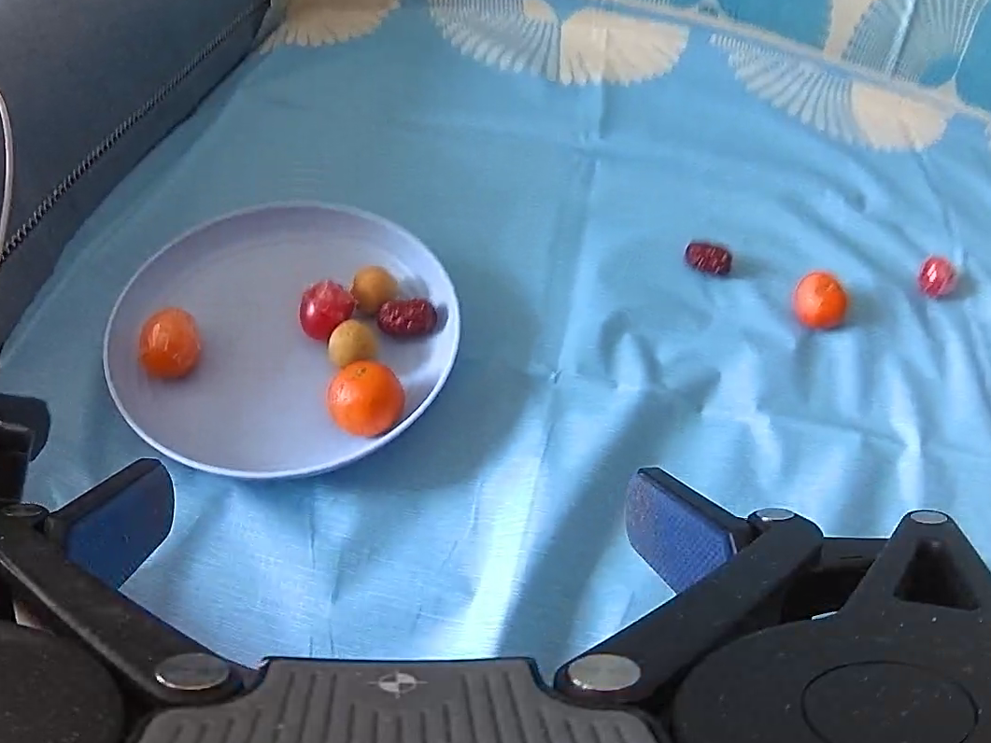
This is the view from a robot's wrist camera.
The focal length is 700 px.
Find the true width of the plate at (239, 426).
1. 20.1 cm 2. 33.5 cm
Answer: 1. 20.1 cm
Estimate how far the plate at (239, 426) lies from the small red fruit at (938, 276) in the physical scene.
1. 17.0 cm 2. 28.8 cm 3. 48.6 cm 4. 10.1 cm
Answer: 3. 48.6 cm
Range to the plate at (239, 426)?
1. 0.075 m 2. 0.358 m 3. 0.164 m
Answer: 2. 0.358 m
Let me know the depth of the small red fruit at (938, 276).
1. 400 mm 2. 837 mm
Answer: 1. 400 mm
